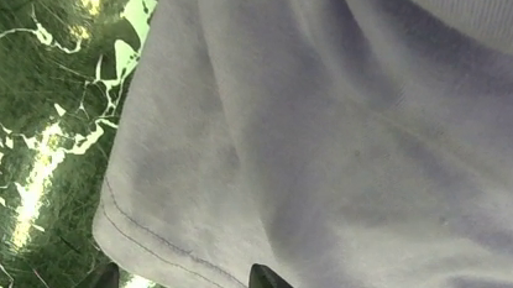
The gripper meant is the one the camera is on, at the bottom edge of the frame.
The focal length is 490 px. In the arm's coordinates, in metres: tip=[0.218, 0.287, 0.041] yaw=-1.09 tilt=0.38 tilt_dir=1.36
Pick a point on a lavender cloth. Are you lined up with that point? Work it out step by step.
Lavender cloth: pixel (351, 114)
Going straight down, the gripper lands at: (206, 220)
Gap right in the image ≈ 0.041 m
Gap up in the image ≈ 0.045 m
Image right, in the arm's axes = (cos(yaw), sin(yaw)) = (cos(-1.09), sin(-1.09)) = (0.462, -0.887)
Image up, in the arm's axes = (-sin(yaw), cos(yaw)) = (0.887, 0.462)
Move = gap right * image right + gap up * image up = 0.041 * (0.462, -0.887) + 0.045 * (0.887, 0.462) = (0.059, -0.016) m
Goal = tip + move = (0.218, 0.287) + (0.059, -0.016) = (0.277, 0.271) m
Distance to move = sqrt(0.059^2 + (-0.016)^2) = 0.061 m
Lined up (within 0.02 m)? 0.061 >= 0.02, so no
